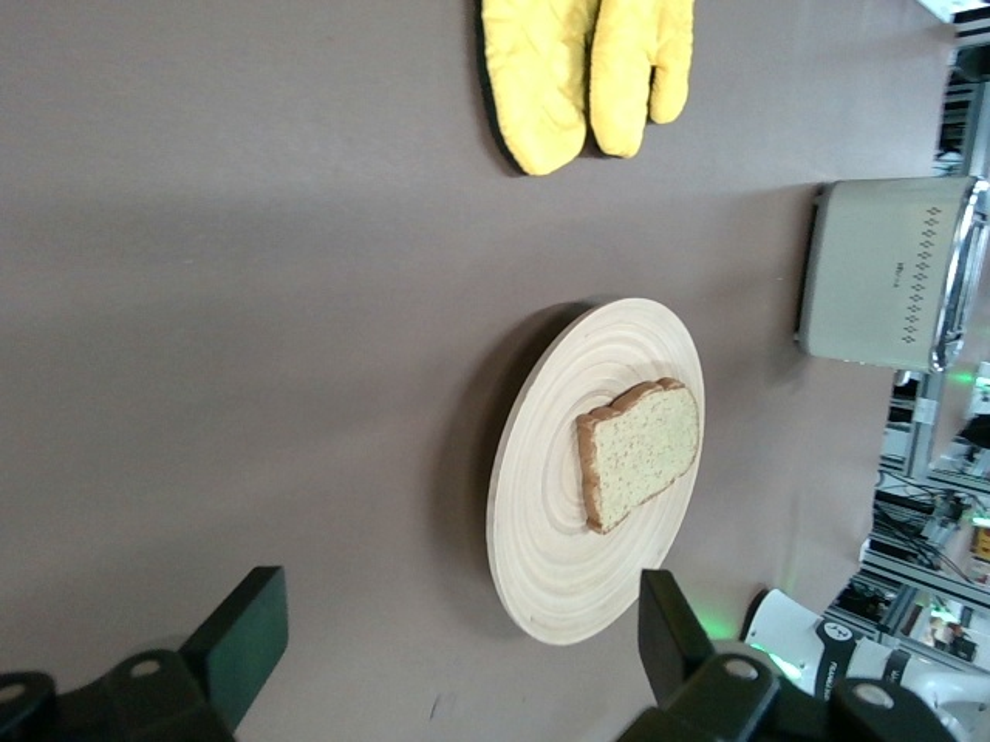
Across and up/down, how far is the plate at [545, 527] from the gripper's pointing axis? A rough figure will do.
47 millimeters to the right; 91 millimeters down
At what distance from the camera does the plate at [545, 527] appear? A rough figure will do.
Around 496 millimeters
